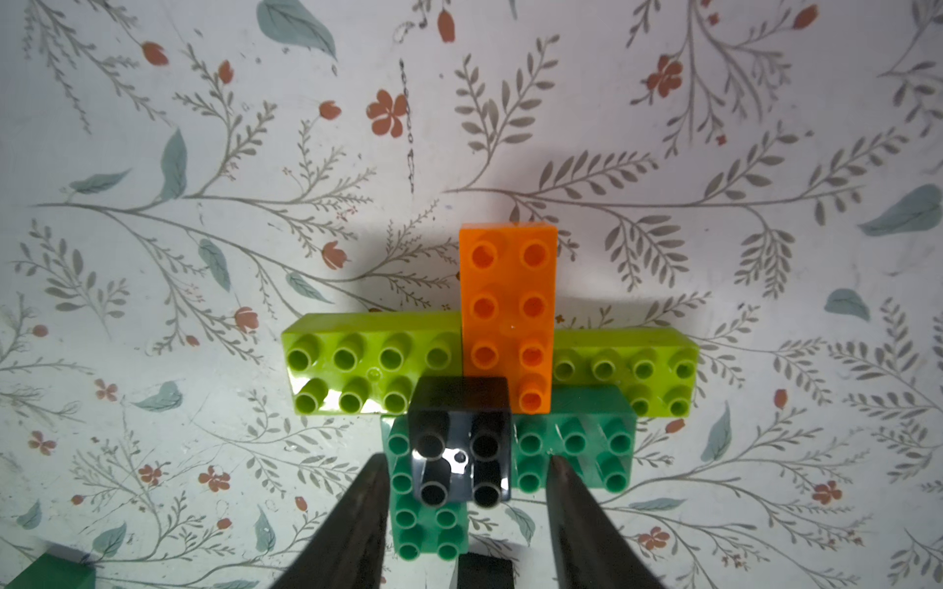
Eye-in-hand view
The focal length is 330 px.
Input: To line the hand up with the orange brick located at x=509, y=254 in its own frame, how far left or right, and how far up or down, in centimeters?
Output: Right: 1.3 cm, up: 4.9 cm.
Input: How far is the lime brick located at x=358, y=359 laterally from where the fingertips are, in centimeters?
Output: Left: 4.0 cm.
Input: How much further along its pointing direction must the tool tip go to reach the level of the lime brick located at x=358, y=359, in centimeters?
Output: About 3.3 cm.
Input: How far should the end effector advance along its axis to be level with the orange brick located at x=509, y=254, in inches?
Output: About 1.5 in.
